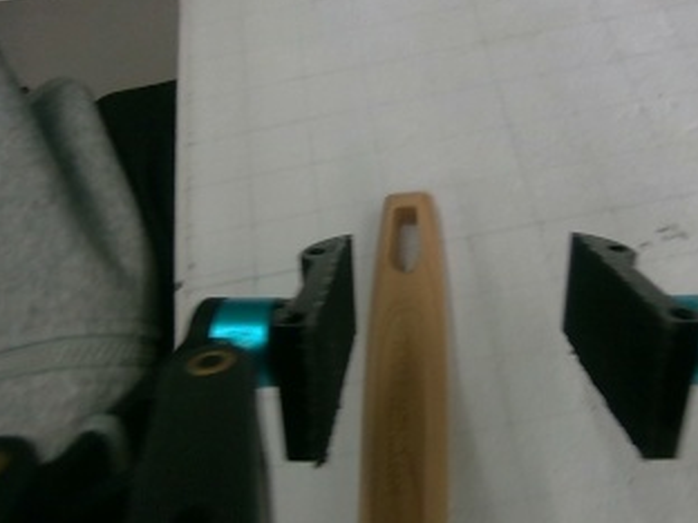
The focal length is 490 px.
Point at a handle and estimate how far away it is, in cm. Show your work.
Location: (406, 356)
Edge pixels: (368, 357), (446, 357)
Size in pixels = 446 - 368 = 78 px
Actual size: about 2.2 cm
Depth = focal length * actual size / size in pixels = 490 * 2.2 / 78 = 13.8 cm
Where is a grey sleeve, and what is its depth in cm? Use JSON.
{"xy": [39, 211], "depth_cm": 19.6}
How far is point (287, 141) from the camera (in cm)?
18.0
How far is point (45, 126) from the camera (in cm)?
22.5
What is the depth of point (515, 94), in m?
0.178
